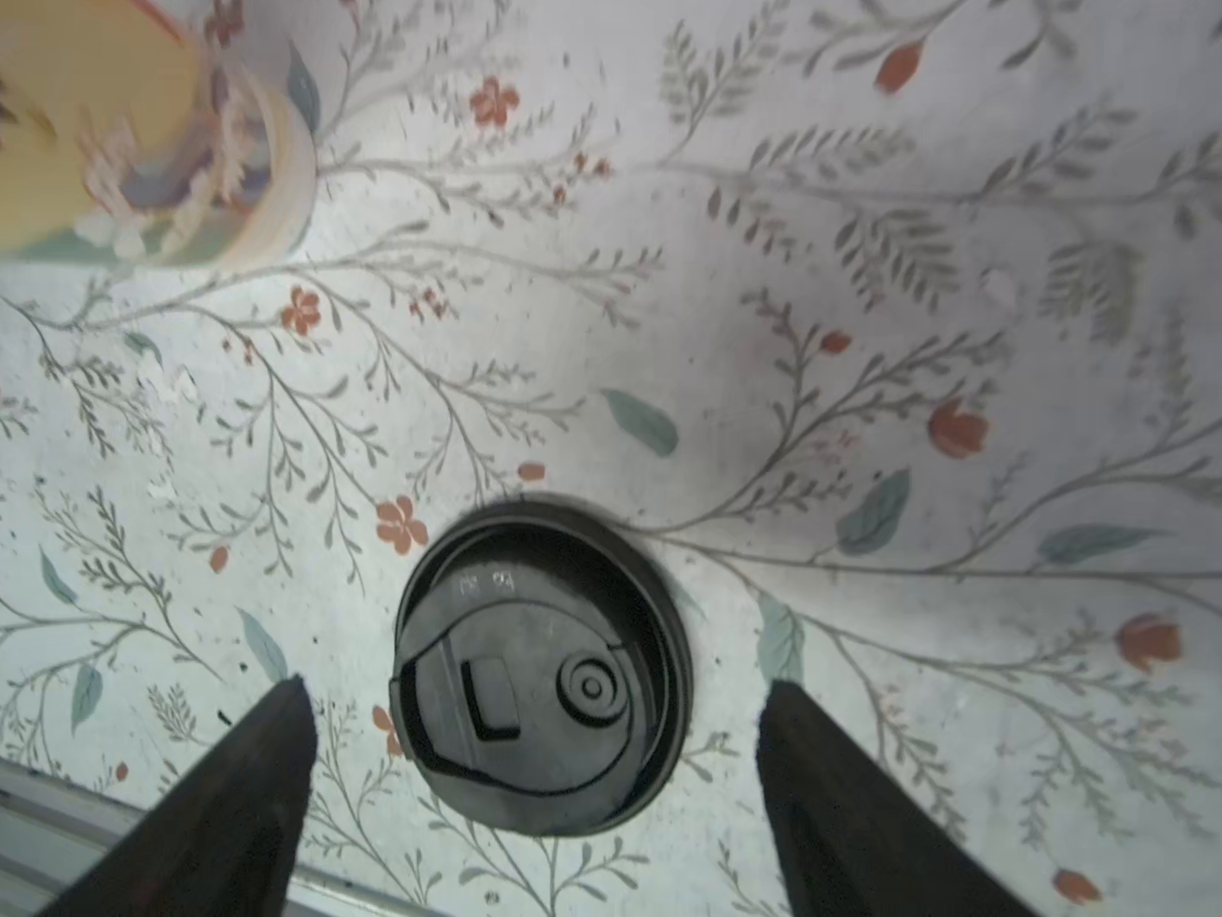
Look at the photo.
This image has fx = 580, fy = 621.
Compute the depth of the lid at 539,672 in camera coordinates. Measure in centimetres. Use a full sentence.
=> From the lens, the lid at 539,672 is about 15.6 centimetres away.
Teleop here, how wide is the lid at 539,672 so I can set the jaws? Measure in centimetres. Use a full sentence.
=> The lid at 539,672 is roughly 8.4 centimetres across.
